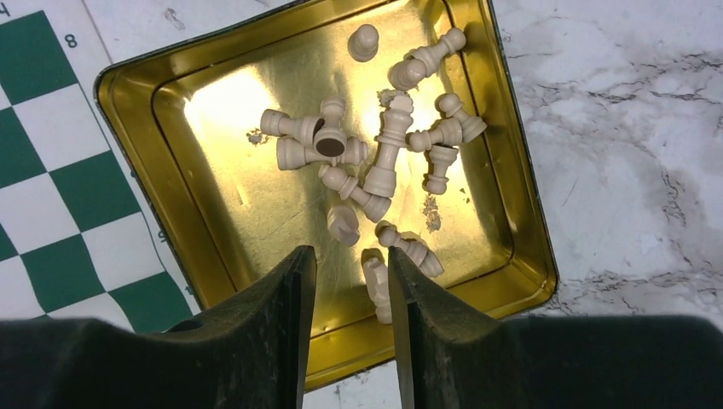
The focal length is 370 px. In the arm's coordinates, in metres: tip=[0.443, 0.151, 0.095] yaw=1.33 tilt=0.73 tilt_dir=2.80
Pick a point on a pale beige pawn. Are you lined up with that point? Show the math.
Pale beige pawn: pixel (387, 234)
Going straight down, the gripper lands at: (345, 226)
Offset right in the picture ≈ 0.024 m
Offset up in the picture ≈ -0.007 m
Picture right, in the arm's axes = (cos(yaw), sin(yaw)) = (cos(1.33), sin(1.33)) = (0.238, 0.971)
Picture up, in the arm's axes = (-sin(yaw), cos(yaw)) = (-0.971, 0.238)
Move = offset right · picture right + offset up · picture up = 0.024 · (0.238, 0.971) + (-0.007) · (-0.971, 0.238) = (0.013, 0.022) m
New position = tip + move = (0.443, 0.151) + (0.013, 0.022) = (0.456, 0.173) m
Distance to move = √(0.013² + 0.022²) = 0.026 m
Lined up (within 0.02 m)? 0.026 ≥ 0.02, so no
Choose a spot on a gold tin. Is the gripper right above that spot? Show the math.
Gold tin: pixel (184, 97)
Going straight down, the gripper lands at: (345, 226)
Offset right in the picture ≈ -0.086 m
Offset up in the picture ≈ 0.069 m
Picture right, in the arm's axes = (cos(yaw), sin(yaw)) = (cos(1.33), sin(1.33)) = (0.238, 0.971)
Picture up, in the arm's axes = (-sin(yaw), cos(yaw)) = (-0.971, 0.238)
Move = offset right · picture right + offset up · picture up = -0.086 · (0.238, 0.971) + 0.069 · (-0.971, 0.238) = (-0.087, -0.067) m
New position = tip + move = (0.443, 0.151) + (-0.087, -0.067) = (0.356, 0.084) m
Distance to move = √((-0.087)² + (-0.067)²) = 0.110 m
Lined up (within 0.02 m)? 0.110 ≥ 0.02, so no
